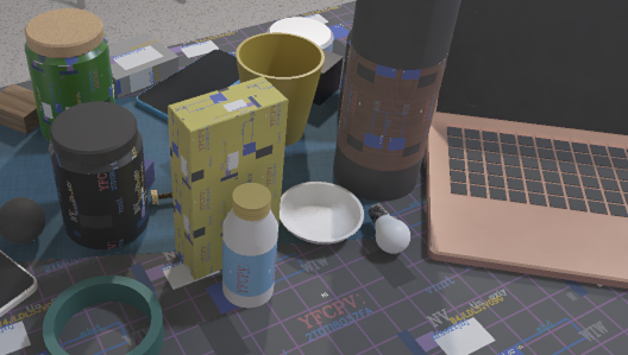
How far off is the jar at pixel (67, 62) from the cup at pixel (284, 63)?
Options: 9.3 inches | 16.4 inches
9.3 inches
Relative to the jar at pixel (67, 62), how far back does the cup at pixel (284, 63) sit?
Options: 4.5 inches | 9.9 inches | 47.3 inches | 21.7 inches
4.5 inches
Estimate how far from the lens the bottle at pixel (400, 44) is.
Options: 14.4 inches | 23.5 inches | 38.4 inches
23.5 inches
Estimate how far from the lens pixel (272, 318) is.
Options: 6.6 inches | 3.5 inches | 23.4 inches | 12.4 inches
23.4 inches
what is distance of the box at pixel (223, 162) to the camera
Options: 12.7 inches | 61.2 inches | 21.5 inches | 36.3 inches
21.5 inches
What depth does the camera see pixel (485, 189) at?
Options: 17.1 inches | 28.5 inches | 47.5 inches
28.5 inches
